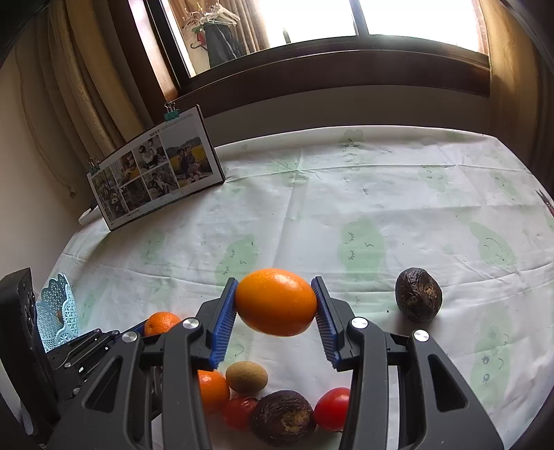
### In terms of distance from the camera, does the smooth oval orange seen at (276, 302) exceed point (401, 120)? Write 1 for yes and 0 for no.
0

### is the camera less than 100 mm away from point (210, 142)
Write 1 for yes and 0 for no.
0

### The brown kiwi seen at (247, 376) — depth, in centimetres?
Maybe 11.3 cm.

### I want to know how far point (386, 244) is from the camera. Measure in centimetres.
Depth: 18.0 cm.

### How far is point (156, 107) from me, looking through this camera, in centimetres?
Close to 65.4 cm.

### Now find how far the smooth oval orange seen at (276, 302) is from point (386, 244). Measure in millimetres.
approx 137 mm

